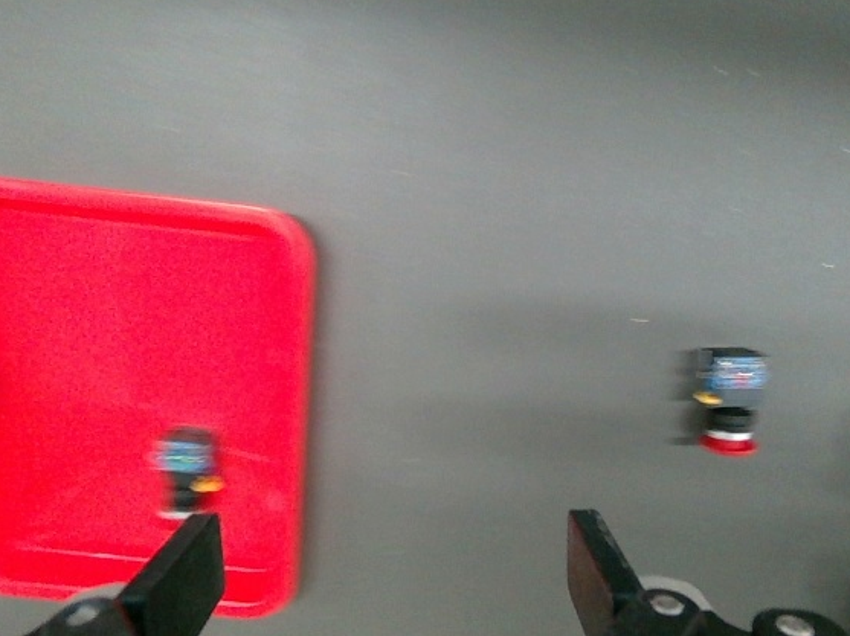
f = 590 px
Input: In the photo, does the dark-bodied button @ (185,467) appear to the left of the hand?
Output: yes
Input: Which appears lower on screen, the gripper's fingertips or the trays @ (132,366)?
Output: The gripper's fingertips are lower in the shot.
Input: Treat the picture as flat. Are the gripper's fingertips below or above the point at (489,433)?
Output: The gripper's fingertips appear below the point at (489,433) in the picture.
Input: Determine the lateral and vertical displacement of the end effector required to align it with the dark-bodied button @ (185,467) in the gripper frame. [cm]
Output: Shift 17.9 cm to the left and 6.8 cm down.
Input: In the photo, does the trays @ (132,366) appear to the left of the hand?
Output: yes
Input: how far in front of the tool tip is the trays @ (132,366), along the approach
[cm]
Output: About 29.4 cm along the axis.
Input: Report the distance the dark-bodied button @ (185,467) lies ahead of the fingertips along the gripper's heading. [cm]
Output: 27.5 cm from the fingertips.
